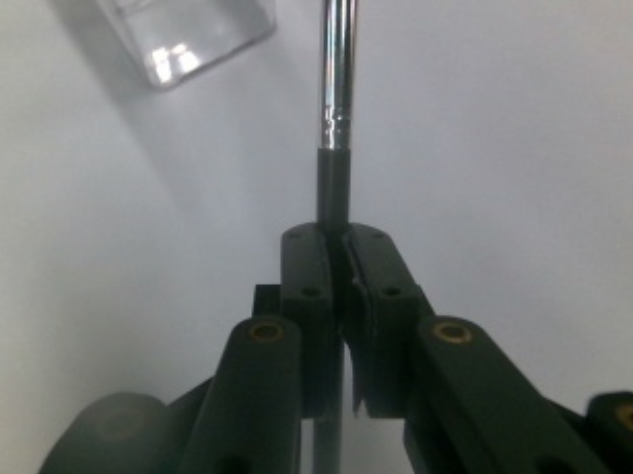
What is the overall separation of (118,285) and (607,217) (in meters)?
0.177

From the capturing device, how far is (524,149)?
0.172 meters

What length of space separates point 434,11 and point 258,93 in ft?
0.262

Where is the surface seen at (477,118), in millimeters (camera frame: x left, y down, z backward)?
(-61, -45, -174)

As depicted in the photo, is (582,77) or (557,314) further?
(582,77)

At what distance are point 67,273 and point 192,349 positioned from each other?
5.4 centimetres

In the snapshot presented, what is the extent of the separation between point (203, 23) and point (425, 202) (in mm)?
109

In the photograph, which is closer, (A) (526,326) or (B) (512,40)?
(A) (526,326)

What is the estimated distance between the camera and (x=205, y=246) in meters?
0.160

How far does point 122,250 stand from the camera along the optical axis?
0.158 m

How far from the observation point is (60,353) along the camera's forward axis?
14.9 cm

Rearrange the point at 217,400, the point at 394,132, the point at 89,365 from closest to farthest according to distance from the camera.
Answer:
1. the point at 217,400
2. the point at 89,365
3. the point at 394,132

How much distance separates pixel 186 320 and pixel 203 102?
8.4 centimetres

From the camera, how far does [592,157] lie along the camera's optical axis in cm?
17.2

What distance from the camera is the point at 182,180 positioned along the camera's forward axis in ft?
0.541

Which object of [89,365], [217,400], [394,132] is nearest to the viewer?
[217,400]

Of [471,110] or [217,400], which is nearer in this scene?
[217,400]

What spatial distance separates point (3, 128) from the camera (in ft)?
0.549

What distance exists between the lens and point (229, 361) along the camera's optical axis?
0.061 m

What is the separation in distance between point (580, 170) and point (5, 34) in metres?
0.234

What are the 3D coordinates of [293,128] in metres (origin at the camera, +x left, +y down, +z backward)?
(0.009, -0.041, -0.171)

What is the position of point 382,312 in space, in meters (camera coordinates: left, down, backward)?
(-0.011, 0.012, -0.073)

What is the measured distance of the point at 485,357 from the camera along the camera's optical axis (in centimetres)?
6.4
